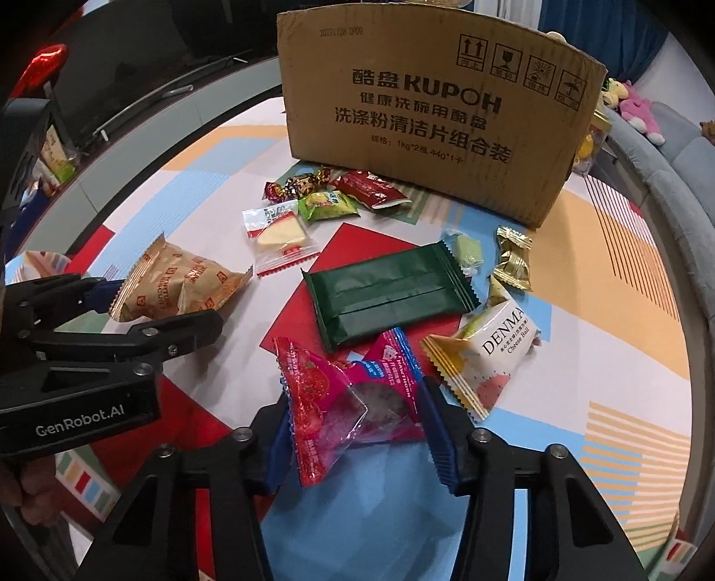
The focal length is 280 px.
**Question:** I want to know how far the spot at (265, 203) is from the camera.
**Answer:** 207 millimeters or so.

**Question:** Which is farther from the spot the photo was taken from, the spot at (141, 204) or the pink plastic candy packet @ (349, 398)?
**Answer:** The spot at (141, 204) sits farther back.

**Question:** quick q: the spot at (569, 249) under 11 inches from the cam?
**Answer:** Yes.

